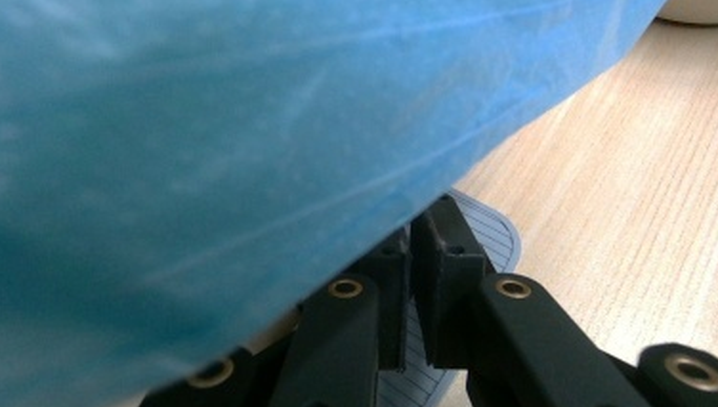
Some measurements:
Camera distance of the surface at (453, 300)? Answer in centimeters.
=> about 7.2 centimeters
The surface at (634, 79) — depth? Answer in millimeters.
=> about 162 millimeters
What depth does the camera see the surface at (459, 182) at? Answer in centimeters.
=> about 14.1 centimeters
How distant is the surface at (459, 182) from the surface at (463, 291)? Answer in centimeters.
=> about 7.5 centimeters
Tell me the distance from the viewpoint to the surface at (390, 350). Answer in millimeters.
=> about 78 millimeters
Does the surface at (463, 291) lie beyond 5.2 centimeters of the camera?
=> yes
